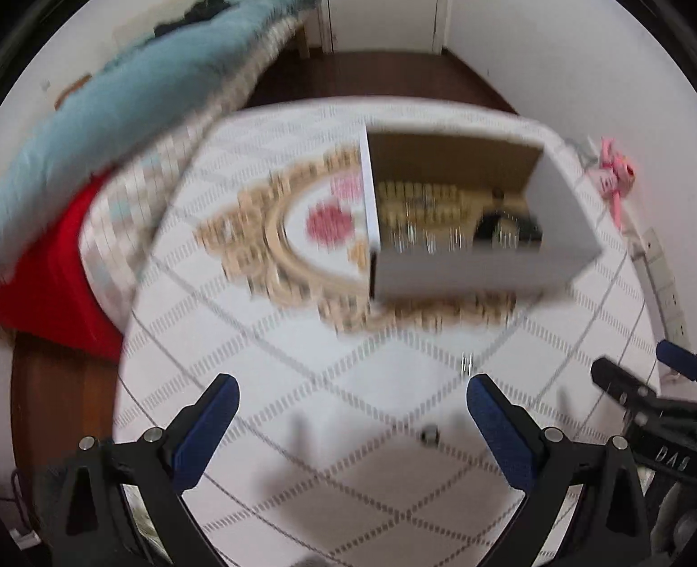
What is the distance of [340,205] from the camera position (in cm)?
24.6

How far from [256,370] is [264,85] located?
1737 mm

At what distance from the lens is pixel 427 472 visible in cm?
14.7

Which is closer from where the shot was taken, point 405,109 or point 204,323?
point 204,323

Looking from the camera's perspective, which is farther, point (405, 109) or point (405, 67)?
point (405, 67)

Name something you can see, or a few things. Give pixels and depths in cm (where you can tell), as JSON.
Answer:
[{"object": "blue blanket", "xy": [102, 120]}, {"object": "white open box", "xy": [475, 267], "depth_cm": 15.8}]

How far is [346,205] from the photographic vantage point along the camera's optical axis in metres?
0.246

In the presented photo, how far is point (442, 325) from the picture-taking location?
19.3 cm

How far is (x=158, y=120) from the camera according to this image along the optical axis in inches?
11.39

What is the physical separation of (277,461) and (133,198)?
33.9cm

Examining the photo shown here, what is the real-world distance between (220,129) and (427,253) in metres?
0.367

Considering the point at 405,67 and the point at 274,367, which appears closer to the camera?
the point at 274,367

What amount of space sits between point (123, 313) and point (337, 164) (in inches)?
11.95

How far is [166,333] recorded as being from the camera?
198mm

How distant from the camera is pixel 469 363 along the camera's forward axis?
17.9 centimetres

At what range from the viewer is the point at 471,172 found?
8.93 inches

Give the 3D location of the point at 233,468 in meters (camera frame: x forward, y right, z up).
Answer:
(0.151, -0.083, -0.130)

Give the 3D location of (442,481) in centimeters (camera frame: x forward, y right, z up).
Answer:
(14.3, 6.4, -13.3)
